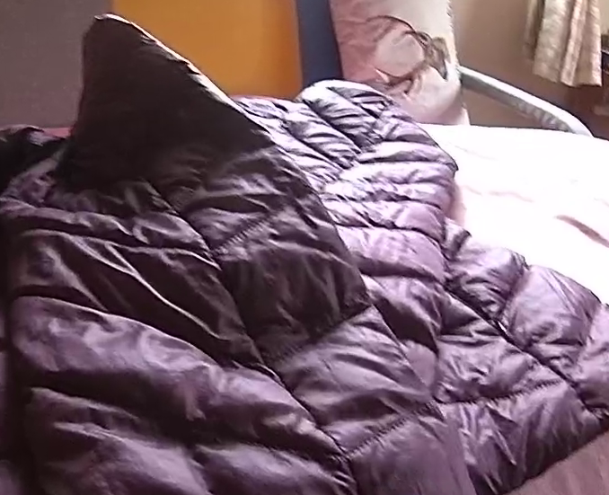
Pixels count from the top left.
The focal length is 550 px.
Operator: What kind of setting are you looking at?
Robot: It looks like a bedroom, with a bed in view.
Operator: farther from camera: point (536, 220) than point (565, 401)? (Y/N)
Robot: Y
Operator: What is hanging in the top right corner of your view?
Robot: It is a light-coloured, patterned curtain.
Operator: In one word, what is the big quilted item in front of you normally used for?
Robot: Warmth
